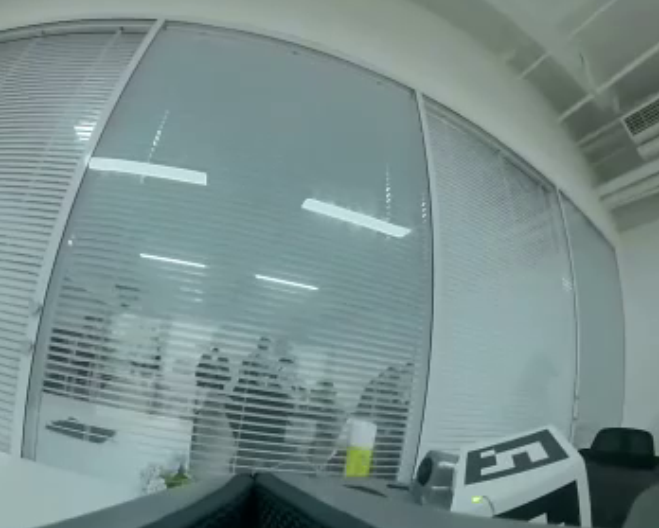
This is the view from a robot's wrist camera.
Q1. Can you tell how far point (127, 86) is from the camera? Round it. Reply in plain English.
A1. Estimated at 75 centimeters.

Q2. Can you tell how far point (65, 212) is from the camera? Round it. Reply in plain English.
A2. Estimated at 54 centimeters.

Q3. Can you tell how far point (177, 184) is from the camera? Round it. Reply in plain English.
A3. Estimated at 70 centimeters.

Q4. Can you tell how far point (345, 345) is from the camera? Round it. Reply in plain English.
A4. Estimated at 75 centimeters.

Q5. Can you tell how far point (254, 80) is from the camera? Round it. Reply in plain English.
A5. Estimated at 95 centimeters.

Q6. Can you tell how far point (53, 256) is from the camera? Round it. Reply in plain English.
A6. Estimated at 49 centimeters.

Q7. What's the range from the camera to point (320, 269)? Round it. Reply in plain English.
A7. Roughly 79 centimeters.

